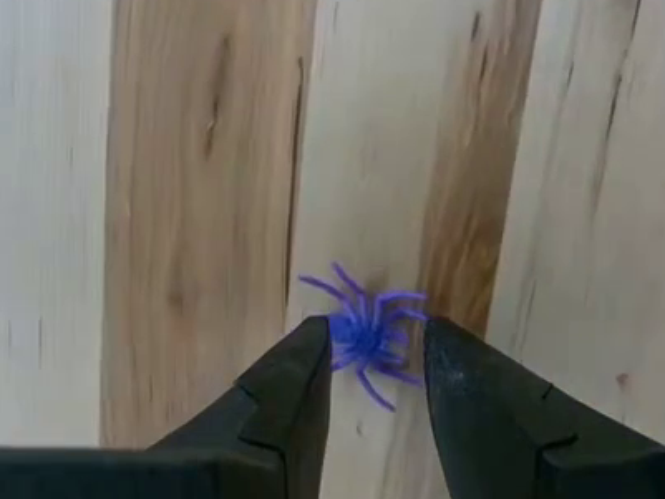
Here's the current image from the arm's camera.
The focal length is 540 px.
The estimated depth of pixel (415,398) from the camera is 120 mm.
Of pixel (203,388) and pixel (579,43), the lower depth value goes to pixel (579,43).
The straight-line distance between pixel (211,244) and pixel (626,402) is 97 mm.
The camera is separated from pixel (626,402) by 115 mm.
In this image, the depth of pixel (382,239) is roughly 115 mm.
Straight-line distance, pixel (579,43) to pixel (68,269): 120 mm.
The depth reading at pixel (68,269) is 124 mm.
